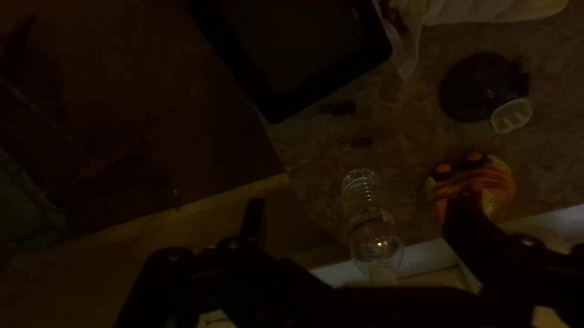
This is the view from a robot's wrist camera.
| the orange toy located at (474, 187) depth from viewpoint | 45 cm. |
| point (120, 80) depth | 103 cm. |
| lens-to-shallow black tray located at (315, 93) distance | 41 cm. |
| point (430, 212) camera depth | 56 cm. |
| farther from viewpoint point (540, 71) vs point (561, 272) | Point (540, 71). |
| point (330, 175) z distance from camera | 53 cm. |
